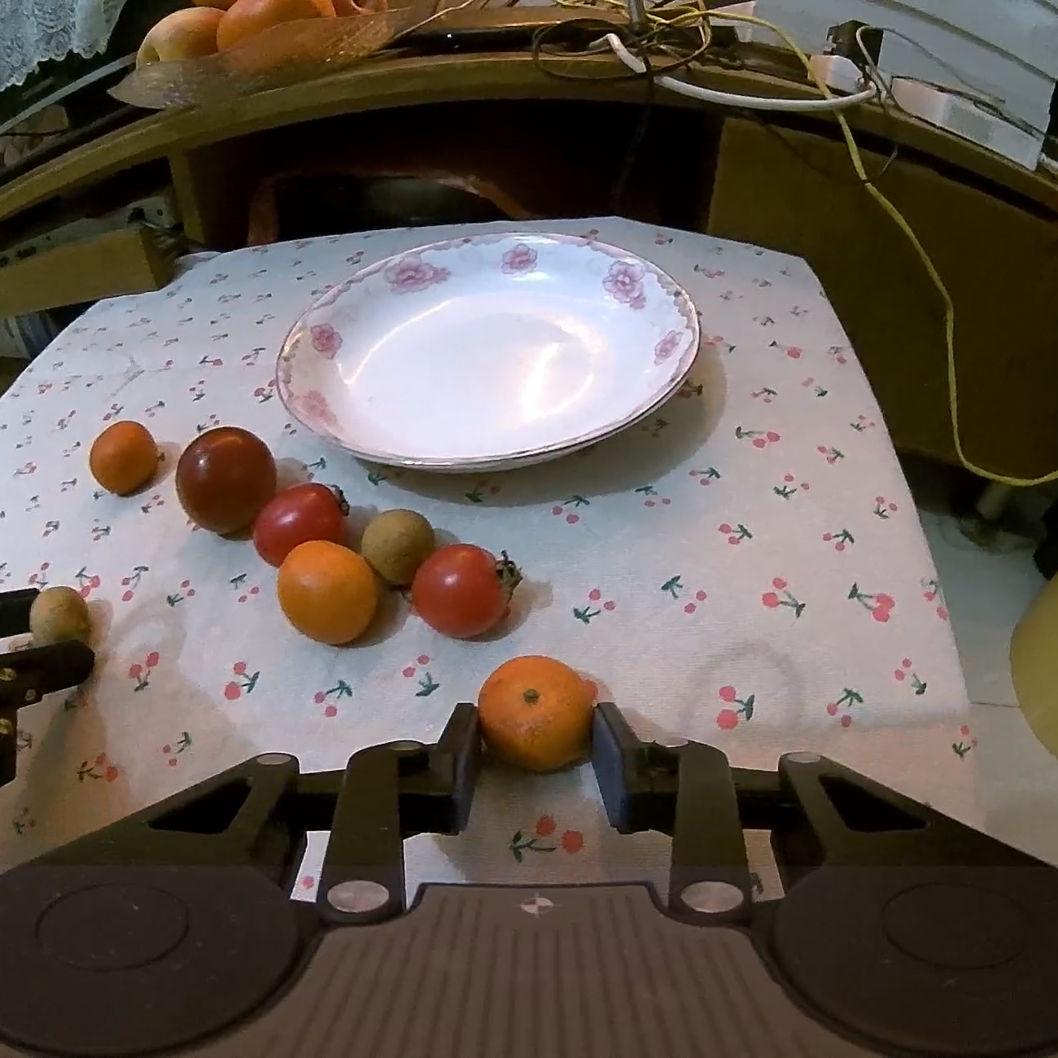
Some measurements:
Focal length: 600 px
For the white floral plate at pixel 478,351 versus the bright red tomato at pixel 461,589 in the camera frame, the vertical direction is up.
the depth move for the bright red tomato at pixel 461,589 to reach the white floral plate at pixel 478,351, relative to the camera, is farther
